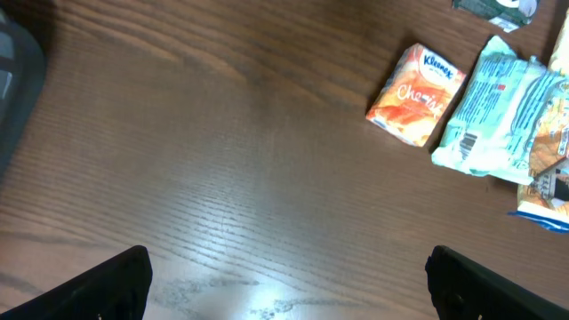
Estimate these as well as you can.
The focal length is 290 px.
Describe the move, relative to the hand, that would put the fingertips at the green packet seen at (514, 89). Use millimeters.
Right by 191 mm, up by 21 mm, forward by 171 mm.

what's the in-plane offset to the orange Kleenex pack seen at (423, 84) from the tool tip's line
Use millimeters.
Right by 115 mm, up by 24 mm.

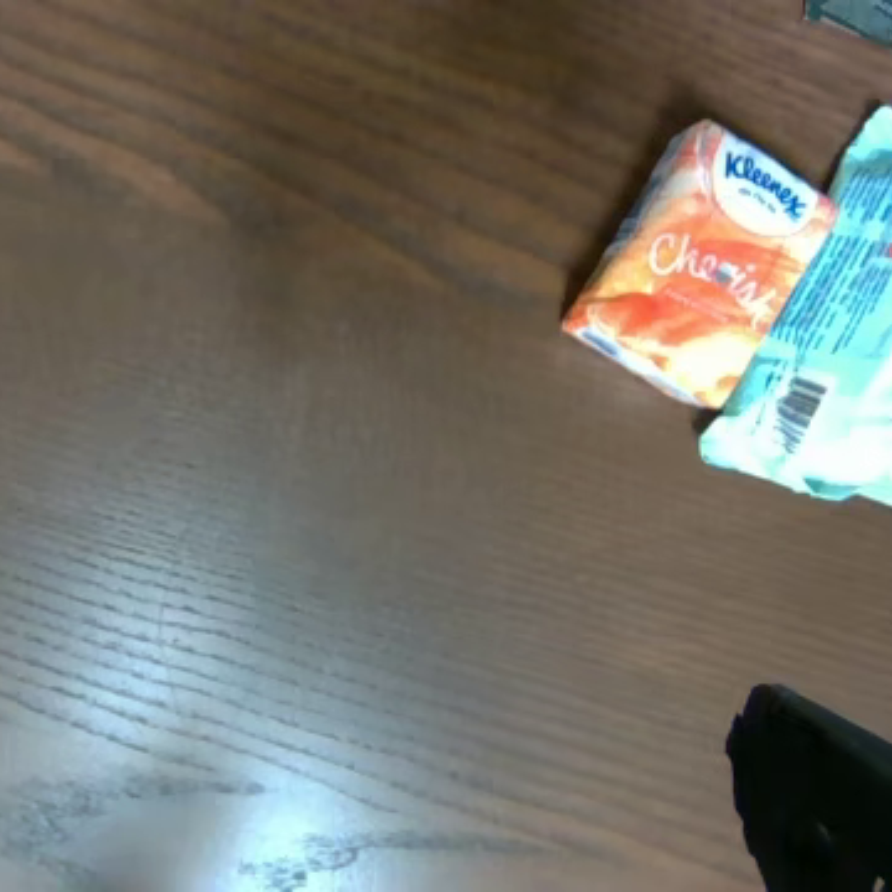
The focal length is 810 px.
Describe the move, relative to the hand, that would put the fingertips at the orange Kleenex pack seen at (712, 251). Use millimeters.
Right by 113 mm, up by 19 mm, forward by 172 mm.

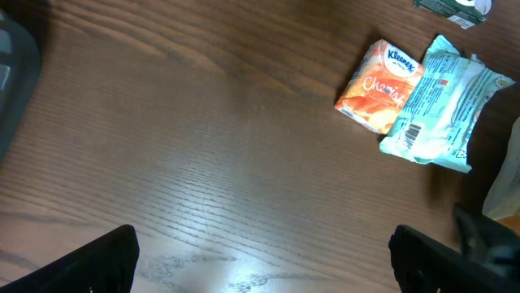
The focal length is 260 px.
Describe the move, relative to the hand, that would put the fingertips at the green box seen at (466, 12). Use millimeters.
Right by 195 mm, up by 78 mm, forward by 209 mm.

